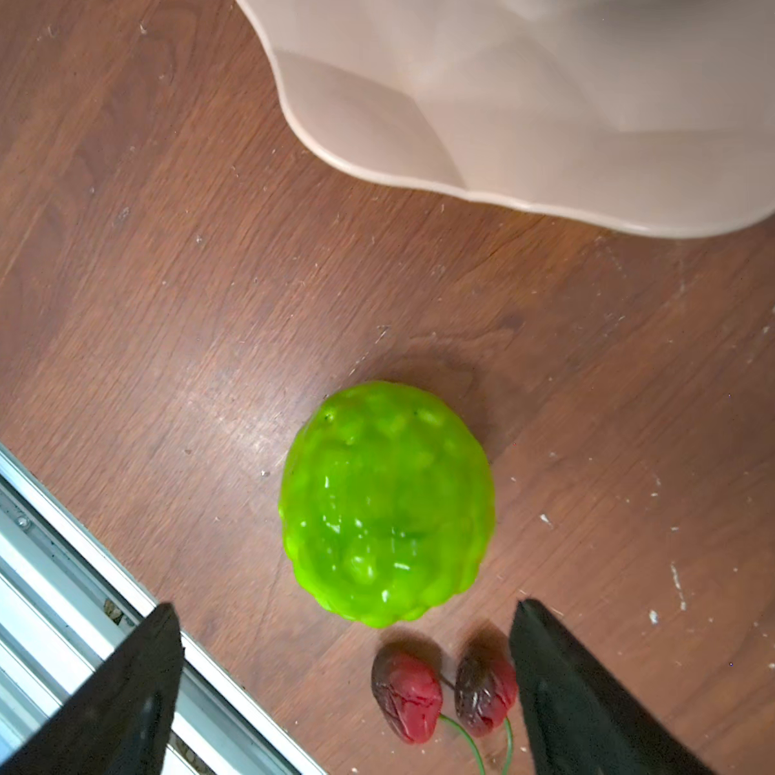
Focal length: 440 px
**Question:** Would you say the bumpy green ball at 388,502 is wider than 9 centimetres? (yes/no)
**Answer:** No

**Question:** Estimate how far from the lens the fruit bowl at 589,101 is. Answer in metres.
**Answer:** The depth is 0.145 metres.

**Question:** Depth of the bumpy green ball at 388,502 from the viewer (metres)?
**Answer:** 0.127 metres.

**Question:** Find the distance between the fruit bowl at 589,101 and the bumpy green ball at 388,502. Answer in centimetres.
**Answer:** approx 14.0 centimetres

